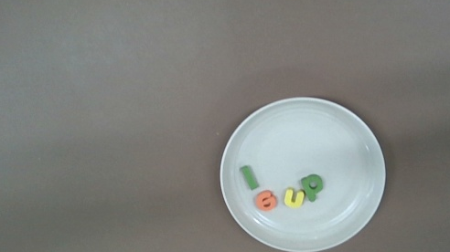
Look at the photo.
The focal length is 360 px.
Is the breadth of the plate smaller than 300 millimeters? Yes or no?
yes

